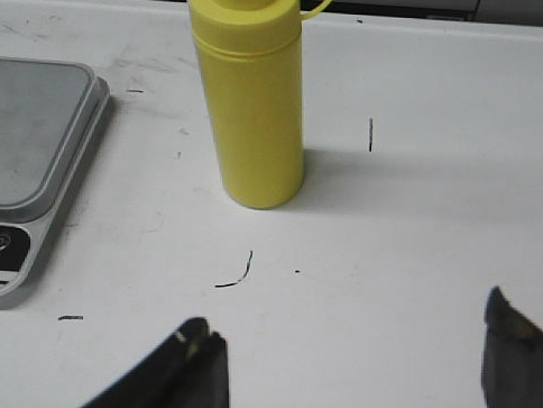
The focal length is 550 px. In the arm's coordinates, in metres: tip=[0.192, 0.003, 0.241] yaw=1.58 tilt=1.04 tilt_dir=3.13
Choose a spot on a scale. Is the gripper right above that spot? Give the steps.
Scale: pixel (46, 107)
Where the gripper would land: below the picture
Error right in the picture ≈ -0.219 m
Error up in the picture ≈ 0.268 m
Picture right, in the arm's axes = (cos(yaw), sin(yaw)) = (cos(1.58), sin(1.58)) = (-0.009, 1.000)
Picture up, in the arm's axes = (-sin(yaw), cos(yaw)) = (-1.000, -0.009)
Move = error right × picture right + error up × picture up = -0.219 × (-0.009, 1.000) + 0.268 × (-1.000, -0.009) = (-0.266, -0.221) m
New position = tip + move = (0.192, 0.003) + (-0.266, -0.221) = (-0.074, -0.218) m
Length of the move = √((-0.266)² + (-0.221)²) = 0.346 m
Lined up (within 0.02 m)? 0.346 ≥ 0.02, so no
